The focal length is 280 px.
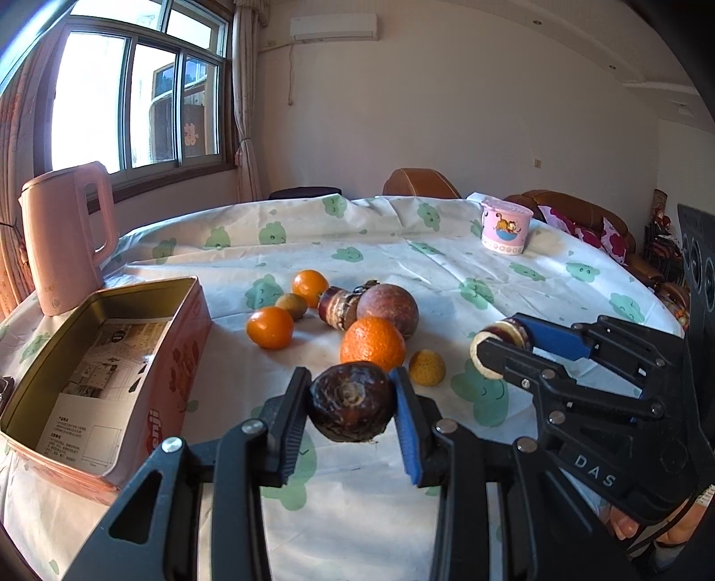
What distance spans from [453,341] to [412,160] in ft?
8.104

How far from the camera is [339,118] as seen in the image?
2049 millimetres

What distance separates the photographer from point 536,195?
204.3 cm

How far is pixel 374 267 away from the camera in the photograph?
346mm

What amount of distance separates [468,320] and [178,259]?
0.400 meters

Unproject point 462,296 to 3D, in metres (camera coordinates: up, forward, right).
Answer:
(0.010, 0.283, 0.124)

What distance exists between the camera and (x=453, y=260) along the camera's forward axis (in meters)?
0.376

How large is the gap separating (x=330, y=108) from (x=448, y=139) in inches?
43.87

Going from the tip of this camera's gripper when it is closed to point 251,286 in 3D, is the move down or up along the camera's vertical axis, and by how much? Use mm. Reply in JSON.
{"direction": "up", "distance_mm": 57}

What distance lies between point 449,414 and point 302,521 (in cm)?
10.9

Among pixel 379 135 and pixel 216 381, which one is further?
pixel 379 135

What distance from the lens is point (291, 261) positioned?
36.8 cm

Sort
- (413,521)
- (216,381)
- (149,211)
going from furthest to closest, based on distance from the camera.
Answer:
1. (149,211)
2. (216,381)
3. (413,521)

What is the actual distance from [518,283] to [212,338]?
375mm

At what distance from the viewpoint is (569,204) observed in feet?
6.504

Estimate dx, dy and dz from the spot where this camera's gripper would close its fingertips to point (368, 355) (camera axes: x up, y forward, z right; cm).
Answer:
(0.6, 2.9, 1.1)

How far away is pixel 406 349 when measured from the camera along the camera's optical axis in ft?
0.699

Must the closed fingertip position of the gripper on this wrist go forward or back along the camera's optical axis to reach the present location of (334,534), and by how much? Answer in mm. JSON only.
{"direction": "back", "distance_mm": 36}

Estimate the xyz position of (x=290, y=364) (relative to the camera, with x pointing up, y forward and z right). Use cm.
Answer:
(-4.4, 19.8, -4.4)

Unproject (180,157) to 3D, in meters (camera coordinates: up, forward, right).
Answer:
(0.986, 1.356, -1.123)

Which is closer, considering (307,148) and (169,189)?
(169,189)

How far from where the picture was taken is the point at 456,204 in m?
0.511

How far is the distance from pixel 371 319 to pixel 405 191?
4.784 feet

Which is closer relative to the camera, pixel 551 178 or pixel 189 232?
pixel 189 232

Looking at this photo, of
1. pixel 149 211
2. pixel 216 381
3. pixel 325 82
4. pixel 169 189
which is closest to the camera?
pixel 216 381

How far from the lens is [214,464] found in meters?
0.062

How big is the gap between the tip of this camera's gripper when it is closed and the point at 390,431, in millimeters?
50
